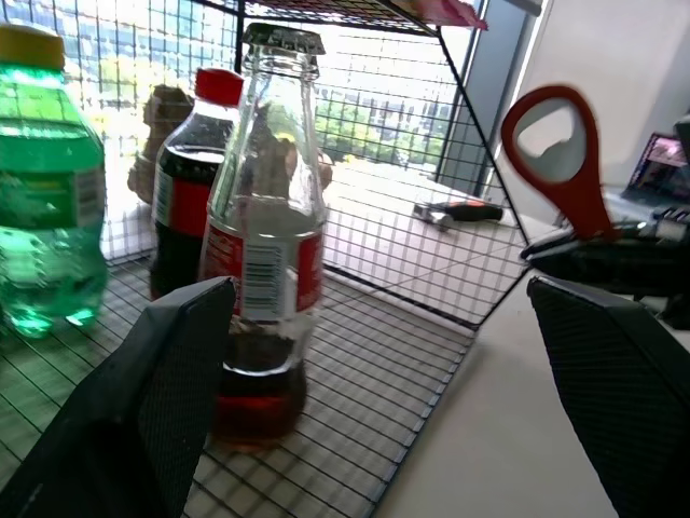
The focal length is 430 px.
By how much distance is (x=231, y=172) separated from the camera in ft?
0.545

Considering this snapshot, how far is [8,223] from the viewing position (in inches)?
7.77

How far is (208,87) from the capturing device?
0.734ft

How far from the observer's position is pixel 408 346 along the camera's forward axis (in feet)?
0.973

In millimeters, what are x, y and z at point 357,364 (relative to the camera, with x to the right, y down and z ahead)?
(8, 66, 269)

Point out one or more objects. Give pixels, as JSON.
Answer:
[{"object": "glass bottle", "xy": [263, 232]}]

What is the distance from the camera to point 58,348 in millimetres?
227

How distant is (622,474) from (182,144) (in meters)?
0.234

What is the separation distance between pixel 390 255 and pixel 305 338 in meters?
0.261

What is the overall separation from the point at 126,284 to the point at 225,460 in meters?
0.164

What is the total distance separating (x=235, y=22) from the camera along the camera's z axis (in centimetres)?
36.1

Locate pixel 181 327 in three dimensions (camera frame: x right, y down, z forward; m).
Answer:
(-0.027, 0.011, 0.069)

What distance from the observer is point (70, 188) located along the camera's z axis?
207 millimetres

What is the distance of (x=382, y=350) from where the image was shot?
0.288 meters

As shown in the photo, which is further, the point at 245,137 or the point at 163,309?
the point at 245,137

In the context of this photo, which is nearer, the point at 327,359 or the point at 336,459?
the point at 336,459

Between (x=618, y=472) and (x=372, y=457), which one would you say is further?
(x=372, y=457)
